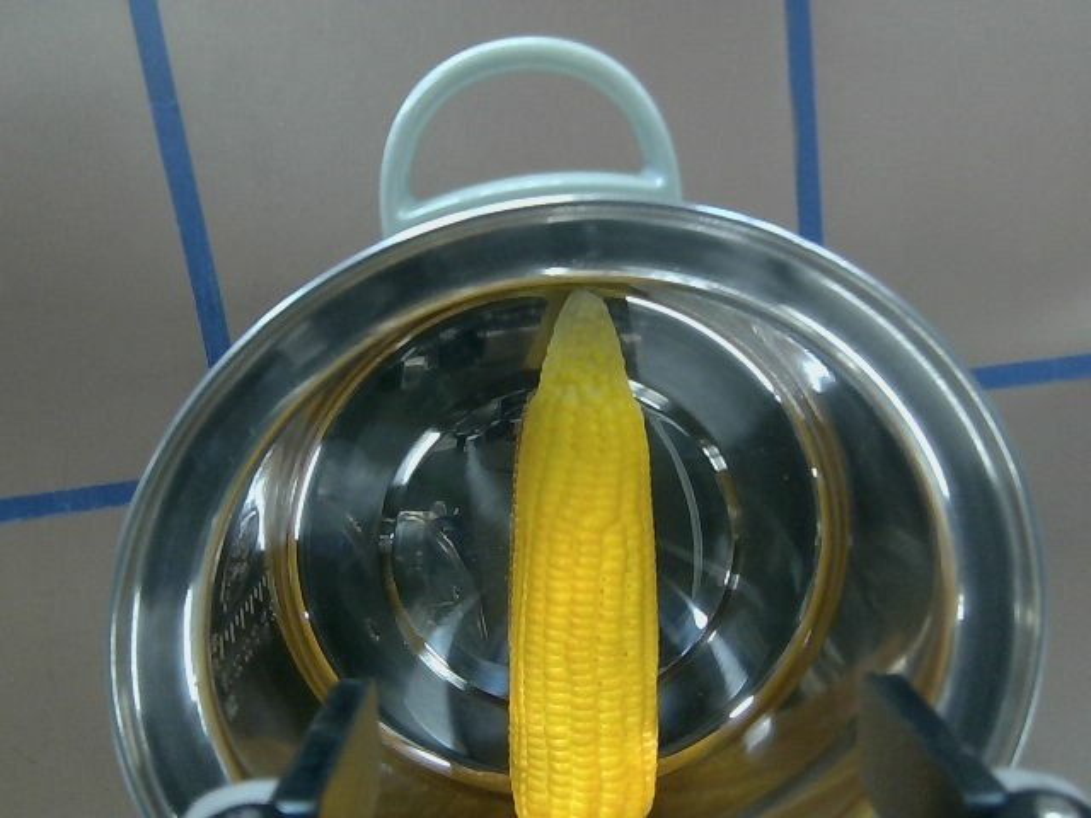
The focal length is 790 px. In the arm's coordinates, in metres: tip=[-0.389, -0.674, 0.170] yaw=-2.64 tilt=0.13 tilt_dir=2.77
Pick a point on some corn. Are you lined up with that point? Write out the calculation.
Corn: pixel (585, 621)
Where the gripper would land: (572, 558)
Offset right in the image ≈ 0.004 m
Offset up in the image ≈ -0.019 m
Image right, in the arm's axes = (cos(yaw), sin(yaw)) = (cos(-2.64), sin(-2.64)) = (-0.877, -0.481)
Image up, in the arm's axes = (-sin(yaw), cos(yaw)) = (0.481, -0.877)
Move = offset right × image right + offset up × image up = 0.004 × (-0.877, -0.481) + (-0.019) × (0.481, -0.877) = (-0.013, 0.015) m
New position = tip + move = (-0.389, -0.674) + (-0.013, 0.015) = (-0.402, -0.659) m
Distance to move = √((-0.013)² + 0.015²) = 0.01985 m
Lined up (within 0.02 m)? 0.01985 < 0.02, so yes
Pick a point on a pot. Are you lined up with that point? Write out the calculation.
Pot: pixel (316, 532)
Where the gripper would land: (572, 558)
Offset right in the image ≈ -0.080 m
Offset up in the image ≈ -0.001 m
Image right, in the arm's axes = (cos(yaw), sin(yaw)) = (cos(-2.64), sin(-2.64)) = (-0.877, -0.481)
Image up, in the arm's axes = (-sin(yaw), cos(yaw)) = (0.481, -0.877)
Move = offset right × image right + offset up × image up = -0.080 × (-0.877, -0.481) + (-0.001) × (0.481, -0.877) = (0.070, 0.039) m
New position = tip + move = (-0.389, -0.674) + (0.070, 0.039) = (-0.319, -0.635) m
Distance to move = √(0.070² + 0.039²) = 0.080 m
Lined up (within 0.02 m)? 0.080 ≥ 0.02, so no
